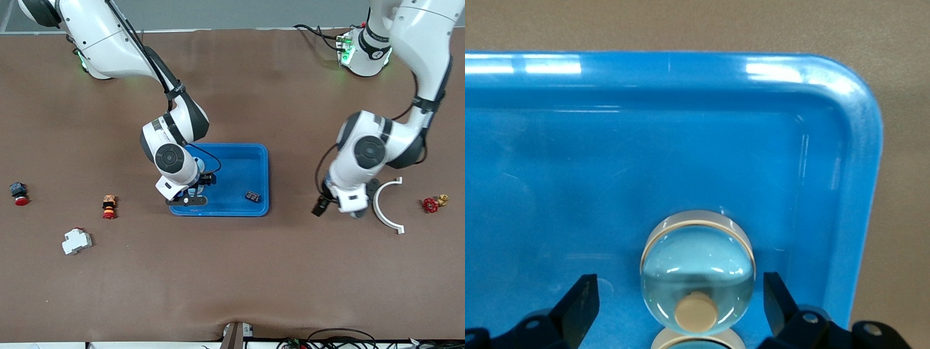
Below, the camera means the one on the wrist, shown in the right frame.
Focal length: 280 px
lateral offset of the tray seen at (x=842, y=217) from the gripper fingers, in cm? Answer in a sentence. The left-right offset of the tray seen at (x=842, y=217) with respect to the end effector is 7.4 cm to the right.
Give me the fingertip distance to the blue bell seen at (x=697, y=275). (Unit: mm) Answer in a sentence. The Euclidean distance from the gripper fingertips to the blue bell seen at (x=697, y=275) is 40 mm.
